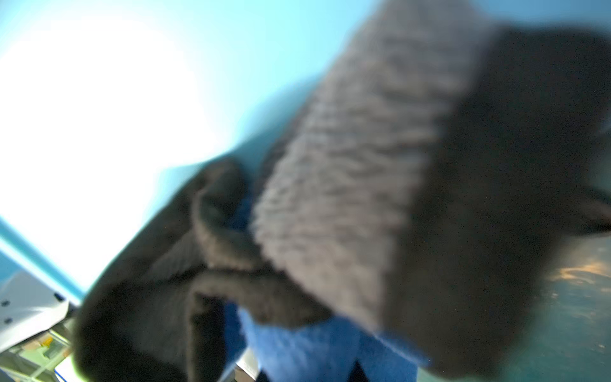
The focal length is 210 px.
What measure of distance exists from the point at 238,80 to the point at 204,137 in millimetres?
22

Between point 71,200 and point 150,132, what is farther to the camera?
point 71,200

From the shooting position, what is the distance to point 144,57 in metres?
0.06

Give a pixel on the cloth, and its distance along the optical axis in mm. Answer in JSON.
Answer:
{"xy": [313, 347], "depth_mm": 58}

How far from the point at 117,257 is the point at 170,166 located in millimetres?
31

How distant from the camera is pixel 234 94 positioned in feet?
0.20

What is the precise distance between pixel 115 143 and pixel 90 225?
0.05 m

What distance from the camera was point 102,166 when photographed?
8.4 centimetres

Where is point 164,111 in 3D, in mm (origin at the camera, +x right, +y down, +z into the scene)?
(-45, -21, 68)

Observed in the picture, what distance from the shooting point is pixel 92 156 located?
84 mm

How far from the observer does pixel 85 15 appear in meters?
0.06

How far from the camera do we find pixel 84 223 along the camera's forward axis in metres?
0.10

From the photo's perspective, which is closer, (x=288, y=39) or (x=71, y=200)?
(x=288, y=39)

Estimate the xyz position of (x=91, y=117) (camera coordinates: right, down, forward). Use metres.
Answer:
(-0.076, -0.021, 0.076)

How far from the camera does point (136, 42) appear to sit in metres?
0.06

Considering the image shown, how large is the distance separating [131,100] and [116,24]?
0.02 meters

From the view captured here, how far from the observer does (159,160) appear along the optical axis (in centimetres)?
7.6
